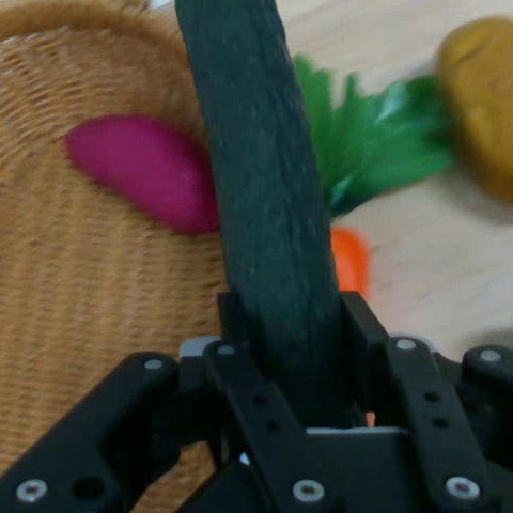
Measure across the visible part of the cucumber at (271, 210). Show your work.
True size ≈ 2.9 cm
Endpoints: (220, 220), (323, 201)
Apparent size = √((323 − 220)² + (220 − 201)²) = 105 px
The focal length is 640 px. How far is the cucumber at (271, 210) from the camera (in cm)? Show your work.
Depth = focal length × true size ÷ apparent size = 640 × 2.9 ÷ 105 = 17.7 cm
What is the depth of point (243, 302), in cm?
17.9
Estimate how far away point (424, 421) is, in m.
0.112
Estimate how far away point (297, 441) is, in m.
0.106
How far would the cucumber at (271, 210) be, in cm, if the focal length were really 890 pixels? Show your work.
Depth = focal length × true size ÷ apparent size = 890 × 2.9 ÷ 105 = 24.6 cm
